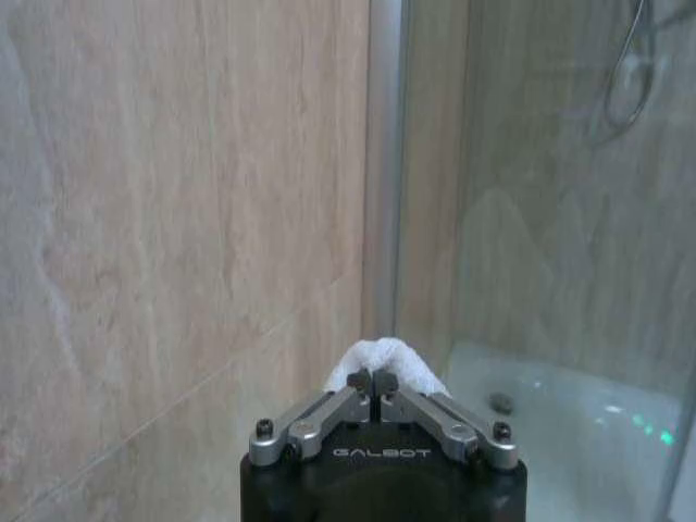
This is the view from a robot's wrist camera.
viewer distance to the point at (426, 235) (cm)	50.3
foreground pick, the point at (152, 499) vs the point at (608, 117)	point at (152, 499)
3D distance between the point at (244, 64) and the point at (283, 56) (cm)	5.0
